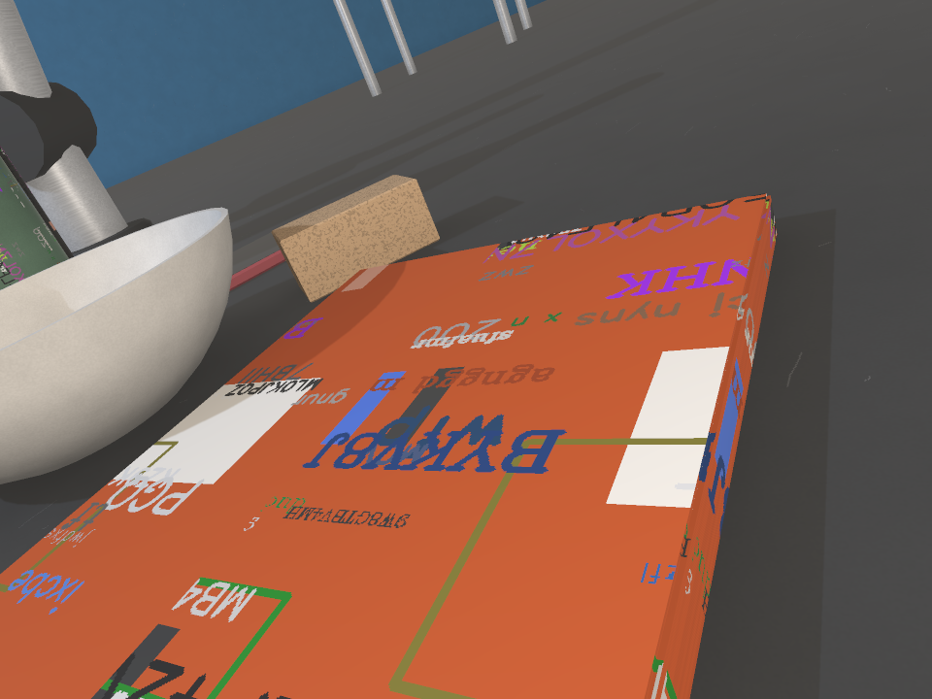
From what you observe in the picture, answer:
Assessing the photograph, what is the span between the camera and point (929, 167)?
0.218 metres

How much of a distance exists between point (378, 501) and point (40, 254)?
391 mm

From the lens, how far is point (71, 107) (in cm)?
62.6

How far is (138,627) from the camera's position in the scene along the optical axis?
13.3cm

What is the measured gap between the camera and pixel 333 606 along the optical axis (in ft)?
0.388

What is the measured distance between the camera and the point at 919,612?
95 mm

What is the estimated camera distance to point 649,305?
0.568 ft

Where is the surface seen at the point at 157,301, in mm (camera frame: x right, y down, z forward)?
(-108, -17, 232)

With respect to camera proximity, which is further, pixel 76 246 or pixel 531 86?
pixel 531 86

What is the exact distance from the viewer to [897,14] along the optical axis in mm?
422

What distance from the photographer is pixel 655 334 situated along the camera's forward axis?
0.159 metres

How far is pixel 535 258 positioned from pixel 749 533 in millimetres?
135

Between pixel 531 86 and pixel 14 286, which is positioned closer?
pixel 14 286

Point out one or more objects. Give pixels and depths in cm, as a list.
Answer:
- box (356, 235): 33.3 cm

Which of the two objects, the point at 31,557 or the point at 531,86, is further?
the point at 531,86

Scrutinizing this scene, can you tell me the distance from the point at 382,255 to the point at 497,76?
0.777 meters

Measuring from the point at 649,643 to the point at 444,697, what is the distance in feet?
0.097

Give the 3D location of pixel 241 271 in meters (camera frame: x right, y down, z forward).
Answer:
(-0.143, -0.050, 0.423)
